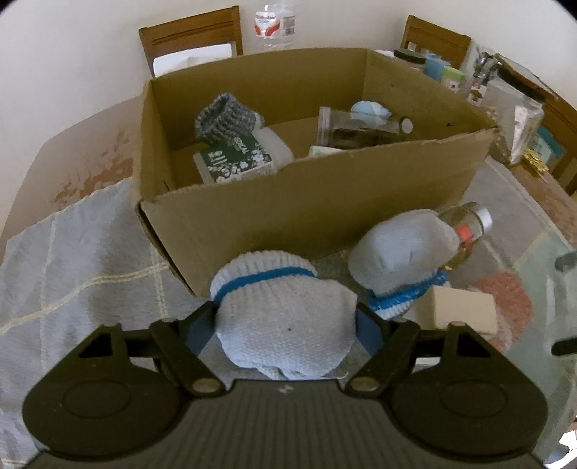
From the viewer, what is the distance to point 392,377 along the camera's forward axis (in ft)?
0.20

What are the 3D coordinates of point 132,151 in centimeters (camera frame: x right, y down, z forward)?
(-22.7, -13.5, 33.5)

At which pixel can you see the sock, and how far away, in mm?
[285, 325], 124 mm

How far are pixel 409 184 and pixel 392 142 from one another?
0.12m

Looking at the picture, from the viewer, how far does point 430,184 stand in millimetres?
186

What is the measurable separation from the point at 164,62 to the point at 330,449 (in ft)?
1.58

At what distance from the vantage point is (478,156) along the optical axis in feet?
0.62

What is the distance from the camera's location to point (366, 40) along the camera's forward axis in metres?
1.05

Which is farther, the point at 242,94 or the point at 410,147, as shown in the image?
the point at 242,94

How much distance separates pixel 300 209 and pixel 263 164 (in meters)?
0.10

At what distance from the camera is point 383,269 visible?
16.8 cm

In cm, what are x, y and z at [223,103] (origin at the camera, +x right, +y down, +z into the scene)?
(-6.4, -14.1, 24.2)

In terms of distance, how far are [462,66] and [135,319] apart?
141.0 cm

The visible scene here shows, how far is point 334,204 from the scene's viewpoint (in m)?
0.16

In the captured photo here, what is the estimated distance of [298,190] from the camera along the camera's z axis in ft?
0.45

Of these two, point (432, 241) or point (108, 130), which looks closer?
point (432, 241)

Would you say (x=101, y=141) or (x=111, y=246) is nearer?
(x=111, y=246)

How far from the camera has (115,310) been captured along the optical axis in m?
0.19
